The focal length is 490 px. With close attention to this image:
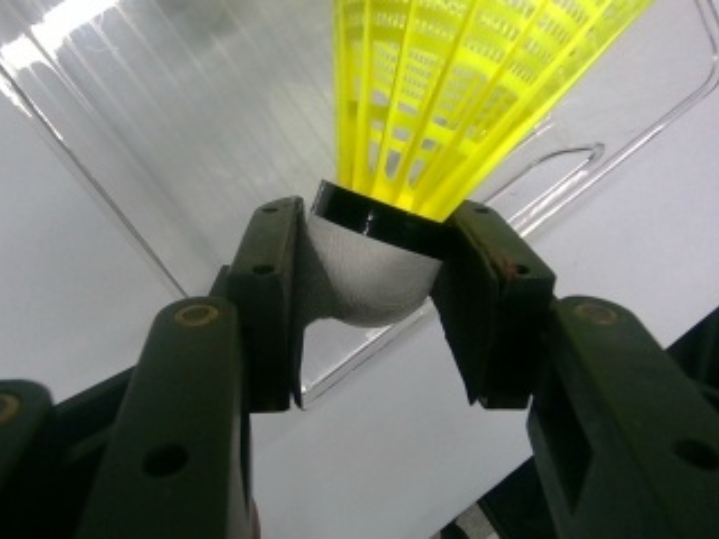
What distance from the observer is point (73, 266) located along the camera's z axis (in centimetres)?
17.4

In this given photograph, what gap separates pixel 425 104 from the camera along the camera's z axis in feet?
0.269

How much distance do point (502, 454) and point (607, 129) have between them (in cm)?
15.6

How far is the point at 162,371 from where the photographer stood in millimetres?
63

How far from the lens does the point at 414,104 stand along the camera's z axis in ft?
0.277

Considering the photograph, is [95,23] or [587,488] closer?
[587,488]

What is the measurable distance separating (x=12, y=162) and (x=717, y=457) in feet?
0.663

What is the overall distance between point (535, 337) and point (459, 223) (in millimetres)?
28

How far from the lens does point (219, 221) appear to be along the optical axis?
184 mm

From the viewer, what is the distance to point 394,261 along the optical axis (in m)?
0.091

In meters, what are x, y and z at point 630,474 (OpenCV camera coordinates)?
(0.029, 0.022, 0.052)

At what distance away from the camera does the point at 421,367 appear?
214mm

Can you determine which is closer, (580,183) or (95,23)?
(95,23)

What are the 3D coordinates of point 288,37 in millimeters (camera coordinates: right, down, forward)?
(-26, -87, 180)

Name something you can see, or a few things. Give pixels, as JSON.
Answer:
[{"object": "clear tray", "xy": [149, 135]}]

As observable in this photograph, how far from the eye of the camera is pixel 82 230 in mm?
173

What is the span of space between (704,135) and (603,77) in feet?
0.202
